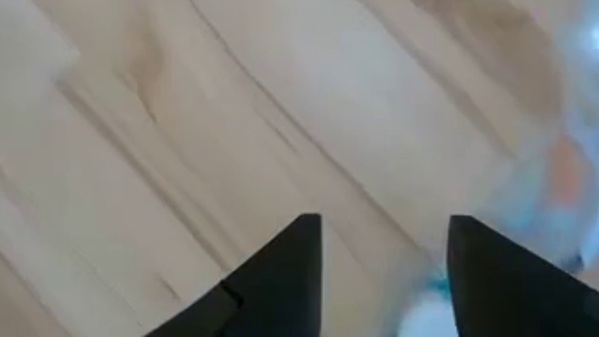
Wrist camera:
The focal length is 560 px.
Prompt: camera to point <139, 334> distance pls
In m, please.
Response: 0.273

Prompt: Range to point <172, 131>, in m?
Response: 0.275

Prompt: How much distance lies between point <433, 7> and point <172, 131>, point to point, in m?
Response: 0.137

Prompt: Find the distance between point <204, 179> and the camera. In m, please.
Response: 0.271

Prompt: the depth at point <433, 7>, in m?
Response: 0.256

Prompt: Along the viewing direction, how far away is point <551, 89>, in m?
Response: 0.246

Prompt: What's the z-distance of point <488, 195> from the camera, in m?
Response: 0.248

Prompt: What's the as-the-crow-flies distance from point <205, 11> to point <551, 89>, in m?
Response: 0.167

